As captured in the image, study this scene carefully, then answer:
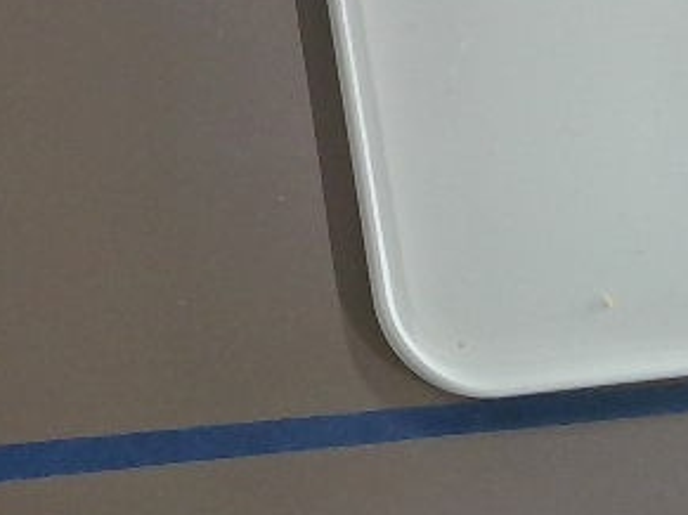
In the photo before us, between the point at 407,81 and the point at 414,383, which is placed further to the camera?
the point at 407,81

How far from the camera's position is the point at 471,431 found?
350mm

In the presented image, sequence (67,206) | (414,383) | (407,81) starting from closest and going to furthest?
(67,206) < (414,383) < (407,81)

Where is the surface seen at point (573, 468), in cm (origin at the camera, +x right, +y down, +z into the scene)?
(7.2, 6.7, 35.9)

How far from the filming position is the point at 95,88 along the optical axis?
33.5cm

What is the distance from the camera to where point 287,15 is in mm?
365

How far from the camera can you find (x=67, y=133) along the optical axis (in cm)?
32.8

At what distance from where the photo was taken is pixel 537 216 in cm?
37.7

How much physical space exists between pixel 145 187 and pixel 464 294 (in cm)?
10.8

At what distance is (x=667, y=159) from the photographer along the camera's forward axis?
1.319 feet

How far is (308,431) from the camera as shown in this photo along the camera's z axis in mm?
332

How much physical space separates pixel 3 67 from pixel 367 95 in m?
0.118

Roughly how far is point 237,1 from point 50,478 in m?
0.163

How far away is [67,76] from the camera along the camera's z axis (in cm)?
33.3

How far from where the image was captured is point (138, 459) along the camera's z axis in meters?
0.312

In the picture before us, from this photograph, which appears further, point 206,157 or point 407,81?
point 407,81

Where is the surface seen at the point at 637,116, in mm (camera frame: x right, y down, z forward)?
(106, -51, 402)

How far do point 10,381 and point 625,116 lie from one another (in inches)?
9.15

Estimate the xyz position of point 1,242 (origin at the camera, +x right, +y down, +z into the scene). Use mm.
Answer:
(-99, -4, 314)

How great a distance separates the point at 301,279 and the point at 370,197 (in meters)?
0.034

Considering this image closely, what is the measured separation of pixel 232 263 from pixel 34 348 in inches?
2.53

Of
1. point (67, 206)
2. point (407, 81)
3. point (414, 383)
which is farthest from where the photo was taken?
point (407, 81)

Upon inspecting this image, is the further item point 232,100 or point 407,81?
point 407,81
